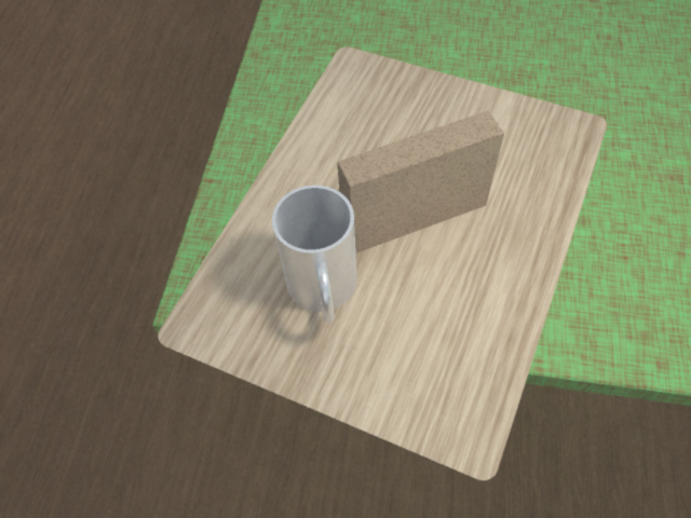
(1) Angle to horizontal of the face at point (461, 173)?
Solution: ~90 degrees
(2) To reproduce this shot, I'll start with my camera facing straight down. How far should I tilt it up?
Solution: ~31 degrees
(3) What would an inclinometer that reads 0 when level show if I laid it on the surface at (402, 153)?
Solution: ~0 degrees
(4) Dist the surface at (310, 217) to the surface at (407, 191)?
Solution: ~9.7 cm
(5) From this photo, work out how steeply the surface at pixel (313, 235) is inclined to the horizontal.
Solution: ~90 degrees
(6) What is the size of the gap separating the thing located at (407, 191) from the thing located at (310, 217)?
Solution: ~0.8 cm
